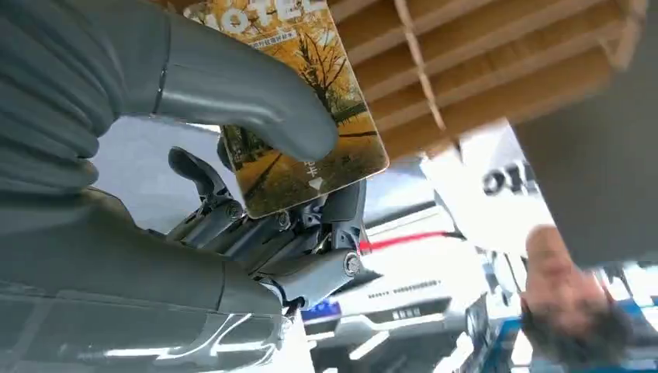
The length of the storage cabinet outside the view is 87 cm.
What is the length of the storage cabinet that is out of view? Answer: The storage cabinet is 87 cm long.
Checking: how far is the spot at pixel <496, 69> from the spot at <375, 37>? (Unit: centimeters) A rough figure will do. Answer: Best guess: 7 centimetres.
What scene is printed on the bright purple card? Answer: The card is not purple but mainly yellow and brown, and it shows trees.
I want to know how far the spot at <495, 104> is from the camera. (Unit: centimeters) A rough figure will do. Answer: Looks like 21 centimetres.
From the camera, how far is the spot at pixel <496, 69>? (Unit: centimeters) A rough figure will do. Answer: Depth: 19 centimetres.
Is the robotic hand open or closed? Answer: The robotic hand is partly closed, with its thumb pressed against an object.
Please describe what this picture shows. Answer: A dark grey robotic hand holds a card printed with trees near a brown slatted object, with a blurred, brightly lit room and a person who appears upside down in the background.
